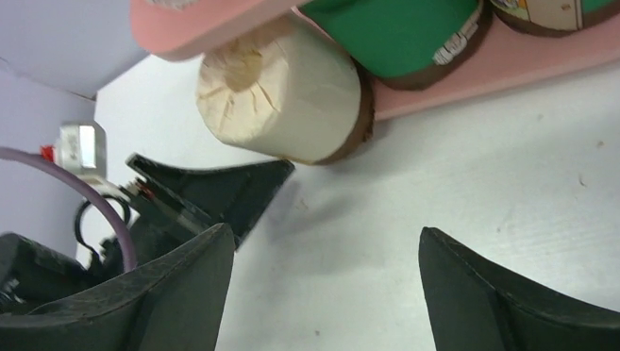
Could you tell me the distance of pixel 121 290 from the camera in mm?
88

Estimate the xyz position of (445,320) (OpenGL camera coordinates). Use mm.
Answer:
(38, -41, -112)

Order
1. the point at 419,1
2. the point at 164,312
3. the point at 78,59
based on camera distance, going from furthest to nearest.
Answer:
the point at 78,59 > the point at 419,1 > the point at 164,312

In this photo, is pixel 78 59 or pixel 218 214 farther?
pixel 78 59

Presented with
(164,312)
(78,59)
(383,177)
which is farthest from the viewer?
(78,59)

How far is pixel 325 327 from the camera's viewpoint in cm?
37.7

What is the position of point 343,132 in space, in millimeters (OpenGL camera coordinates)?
(29, 36, -345)

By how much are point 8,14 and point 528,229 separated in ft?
2.582

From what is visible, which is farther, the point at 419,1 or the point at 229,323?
the point at 229,323

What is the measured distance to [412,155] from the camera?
1.197 feet

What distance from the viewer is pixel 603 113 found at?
27.6cm

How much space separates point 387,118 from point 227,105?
0.155m

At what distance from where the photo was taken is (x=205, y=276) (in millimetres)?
118

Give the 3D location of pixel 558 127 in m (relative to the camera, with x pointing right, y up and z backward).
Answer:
(0.184, 0.035, -0.293)

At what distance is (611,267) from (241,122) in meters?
0.270

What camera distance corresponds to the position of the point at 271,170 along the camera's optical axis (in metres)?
0.330

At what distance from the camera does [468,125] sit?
338mm

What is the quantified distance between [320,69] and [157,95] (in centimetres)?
47.3

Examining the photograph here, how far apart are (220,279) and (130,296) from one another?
51mm

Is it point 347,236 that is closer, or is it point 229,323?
point 347,236

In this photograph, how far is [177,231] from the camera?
310 millimetres

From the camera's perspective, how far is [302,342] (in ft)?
1.277

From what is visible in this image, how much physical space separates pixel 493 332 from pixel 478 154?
0.271 metres
